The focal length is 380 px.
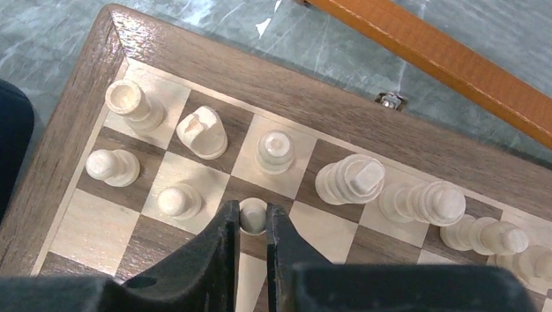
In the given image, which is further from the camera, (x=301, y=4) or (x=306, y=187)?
(x=301, y=4)

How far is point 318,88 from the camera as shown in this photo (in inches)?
6.98

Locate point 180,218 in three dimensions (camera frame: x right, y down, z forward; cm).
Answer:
(-4.1, 2.6, 16.1)

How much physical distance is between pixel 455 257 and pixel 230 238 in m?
0.112

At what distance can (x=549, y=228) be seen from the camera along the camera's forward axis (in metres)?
0.176

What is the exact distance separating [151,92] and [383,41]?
0.111 metres

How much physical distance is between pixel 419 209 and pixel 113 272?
5.04 inches

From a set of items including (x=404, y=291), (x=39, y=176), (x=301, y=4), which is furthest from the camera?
(x=301, y=4)

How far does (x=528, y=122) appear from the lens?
0.181 metres

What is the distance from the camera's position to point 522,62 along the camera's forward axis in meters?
0.211

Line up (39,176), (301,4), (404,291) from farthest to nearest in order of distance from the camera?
(301,4) > (39,176) > (404,291)

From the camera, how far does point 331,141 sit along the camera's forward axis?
175mm

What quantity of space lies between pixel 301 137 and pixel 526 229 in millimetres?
113

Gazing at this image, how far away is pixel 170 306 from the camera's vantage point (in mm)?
49

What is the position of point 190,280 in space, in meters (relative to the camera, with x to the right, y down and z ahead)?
(-0.017, 0.025, 0.075)

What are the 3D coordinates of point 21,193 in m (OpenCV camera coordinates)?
(-0.112, 0.016, 0.164)

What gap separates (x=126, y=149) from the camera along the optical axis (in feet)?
0.554

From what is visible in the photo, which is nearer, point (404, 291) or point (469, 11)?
point (404, 291)

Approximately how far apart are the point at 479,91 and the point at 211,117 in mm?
128

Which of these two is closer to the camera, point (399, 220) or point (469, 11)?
point (399, 220)

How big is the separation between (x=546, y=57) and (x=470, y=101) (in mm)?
51

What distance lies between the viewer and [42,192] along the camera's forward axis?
165 millimetres

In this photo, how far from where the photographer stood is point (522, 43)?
0.212 metres
